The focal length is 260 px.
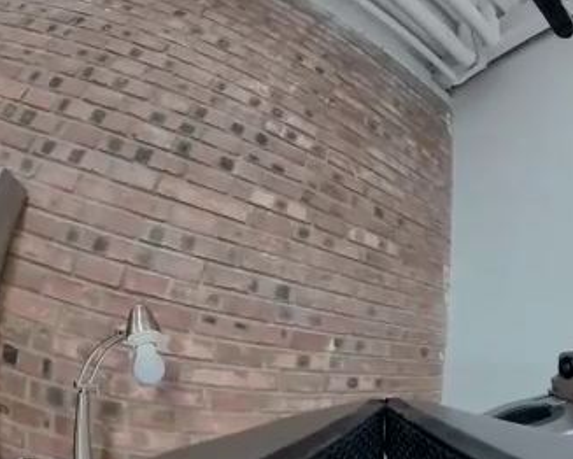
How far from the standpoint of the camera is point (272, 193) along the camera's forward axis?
0.796m

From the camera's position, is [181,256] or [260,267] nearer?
[181,256]

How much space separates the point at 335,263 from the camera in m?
0.800

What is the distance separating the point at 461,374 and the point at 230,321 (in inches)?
33.45

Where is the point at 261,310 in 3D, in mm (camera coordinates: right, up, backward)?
(-70, -208, -692)

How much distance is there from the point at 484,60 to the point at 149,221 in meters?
1.557

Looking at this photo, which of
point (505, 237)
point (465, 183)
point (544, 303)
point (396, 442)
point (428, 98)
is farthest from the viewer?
point (428, 98)

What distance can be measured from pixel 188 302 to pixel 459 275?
0.986 m

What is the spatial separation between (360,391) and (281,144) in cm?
80.7

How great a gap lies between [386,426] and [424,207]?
1094 millimetres

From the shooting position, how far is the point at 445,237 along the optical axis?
3.346 ft

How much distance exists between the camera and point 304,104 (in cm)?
93.0

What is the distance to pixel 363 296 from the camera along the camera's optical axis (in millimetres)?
801

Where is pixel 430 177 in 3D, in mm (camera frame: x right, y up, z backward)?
(625, 257, -1080)

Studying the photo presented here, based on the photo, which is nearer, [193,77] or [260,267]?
[260,267]

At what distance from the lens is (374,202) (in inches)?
36.28

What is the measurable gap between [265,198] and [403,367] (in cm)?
71.8

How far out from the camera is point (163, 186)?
27.71 inches

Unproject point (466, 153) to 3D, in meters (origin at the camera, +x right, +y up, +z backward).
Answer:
(0.865, 0.427, -1.121)

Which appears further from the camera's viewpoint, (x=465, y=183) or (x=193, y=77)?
(x=465, y=183)

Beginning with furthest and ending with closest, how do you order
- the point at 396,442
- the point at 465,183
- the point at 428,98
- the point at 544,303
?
the point at 428,98
the point at 465,183
the point at 544,303
the point at 396,442

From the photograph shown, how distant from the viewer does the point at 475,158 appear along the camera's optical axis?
3.453 feet

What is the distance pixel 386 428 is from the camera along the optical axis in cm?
7.9
